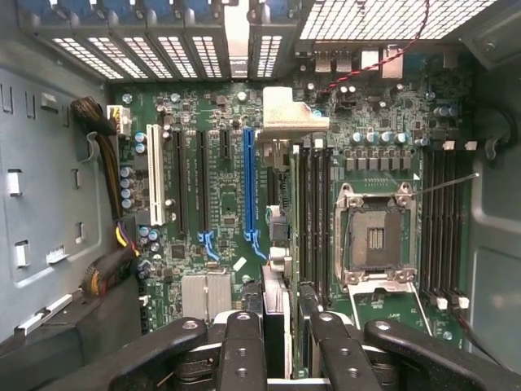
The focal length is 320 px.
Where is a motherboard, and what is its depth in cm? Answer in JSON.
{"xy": [217, 193], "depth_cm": 28.7}
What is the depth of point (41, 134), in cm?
18.9
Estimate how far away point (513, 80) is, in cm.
24.9
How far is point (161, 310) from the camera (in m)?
0.29
